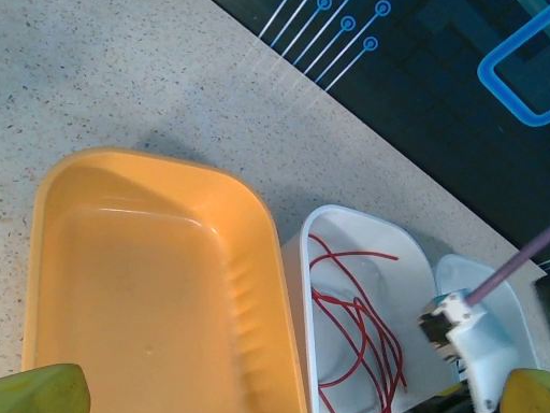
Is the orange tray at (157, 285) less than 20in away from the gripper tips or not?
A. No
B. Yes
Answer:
B
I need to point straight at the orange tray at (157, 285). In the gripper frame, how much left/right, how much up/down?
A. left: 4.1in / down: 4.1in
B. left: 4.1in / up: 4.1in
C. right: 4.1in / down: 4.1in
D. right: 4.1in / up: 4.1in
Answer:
A
